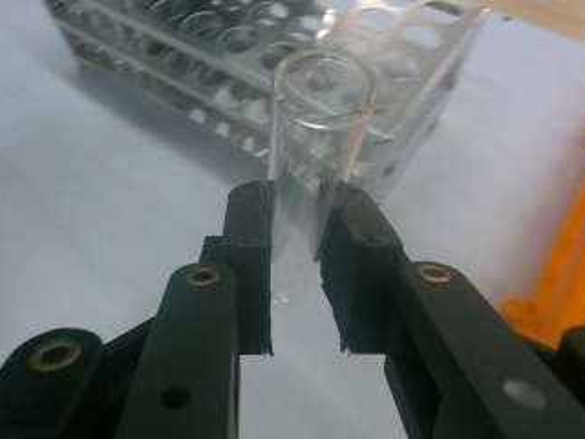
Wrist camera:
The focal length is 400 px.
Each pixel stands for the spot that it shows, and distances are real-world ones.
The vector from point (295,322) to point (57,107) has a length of 22.3 cm.
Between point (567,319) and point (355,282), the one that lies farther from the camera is point (567,319).
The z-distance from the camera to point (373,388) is 17.9 cm.
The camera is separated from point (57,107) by 26.7 cm.
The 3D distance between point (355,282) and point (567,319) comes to 10.9 cm.
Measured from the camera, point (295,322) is 19.3 cm away.
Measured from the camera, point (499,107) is 26.5 cm away.
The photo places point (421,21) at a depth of 19.0 cm.
